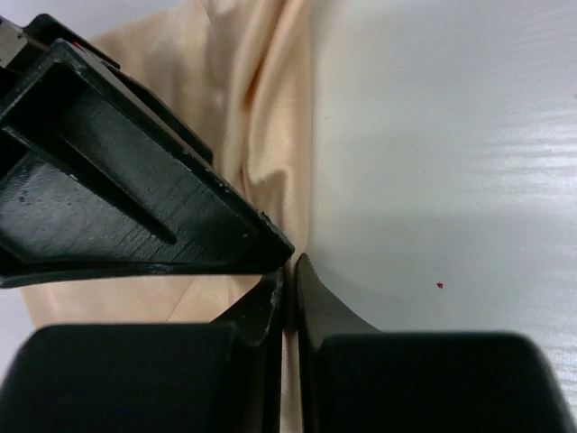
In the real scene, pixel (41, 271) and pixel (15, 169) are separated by 2.9 cm, point to point.
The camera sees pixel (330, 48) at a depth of 14.5 cm.
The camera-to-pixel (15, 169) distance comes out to 9.3 cm.
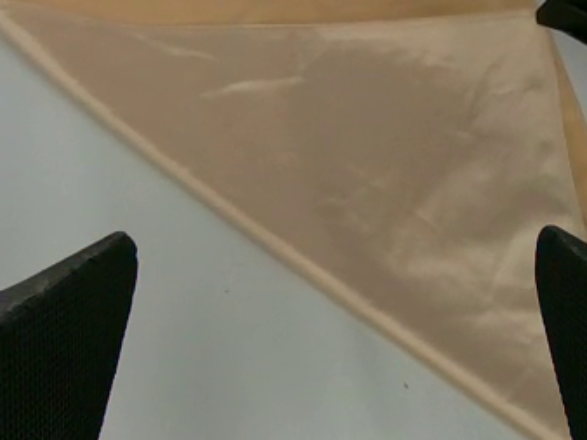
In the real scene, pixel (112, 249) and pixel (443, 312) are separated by 38.0 cm, point to point.
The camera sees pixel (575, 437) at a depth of 12.4 cm.
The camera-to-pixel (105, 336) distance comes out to 13.4 cm.
